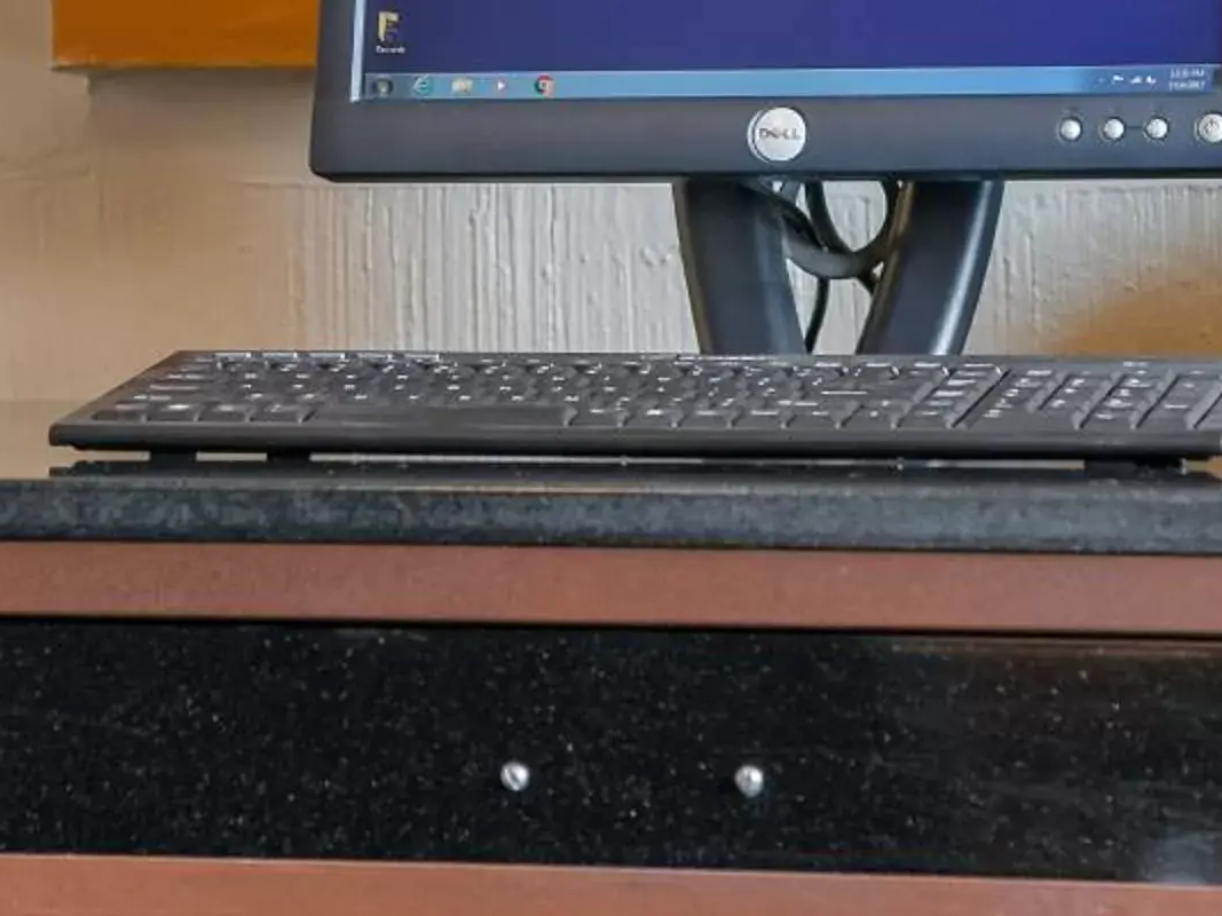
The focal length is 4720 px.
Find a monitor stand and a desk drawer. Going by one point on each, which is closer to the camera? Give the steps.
Monitor stand: at (899, 281), depth ≈ 194.6 cm
Desk drawer: at (662, 744), depth ≈ 162.3 cm
Comparison: 162.3 < 194.6
Closer to the camera: desk drawer
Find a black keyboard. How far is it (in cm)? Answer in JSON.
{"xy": [683, 404], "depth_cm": 170.8}
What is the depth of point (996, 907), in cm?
159.9
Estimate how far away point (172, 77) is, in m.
2.197
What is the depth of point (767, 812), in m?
1.618
